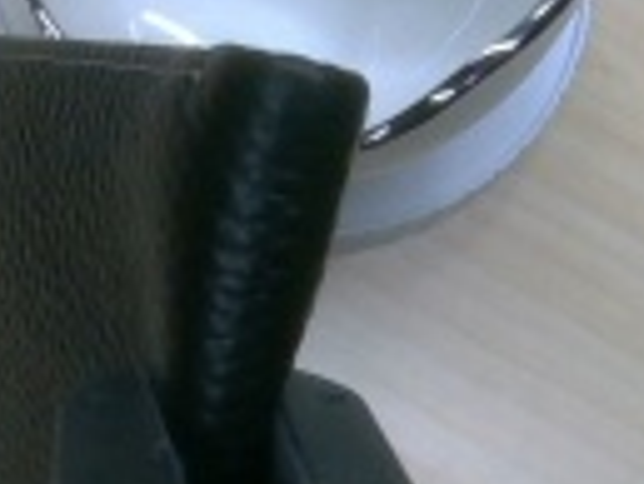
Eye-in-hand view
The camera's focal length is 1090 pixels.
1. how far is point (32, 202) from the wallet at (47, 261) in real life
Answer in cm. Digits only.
0.9
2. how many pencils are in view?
there are no pencils in view.
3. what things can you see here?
a dark leathery item, a white bowl, gripper fingers, a pale wood-look surface
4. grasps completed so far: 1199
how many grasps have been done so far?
1199 grasps have been completed so far.
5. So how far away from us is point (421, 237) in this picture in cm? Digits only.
30.8
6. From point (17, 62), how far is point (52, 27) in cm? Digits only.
9.6
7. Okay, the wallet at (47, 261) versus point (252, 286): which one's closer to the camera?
point (252, 286)
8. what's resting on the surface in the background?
a white bowl with a dark and shiny rim is sitting on the pale wood-look surface.
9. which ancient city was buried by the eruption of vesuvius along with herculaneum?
pompeii
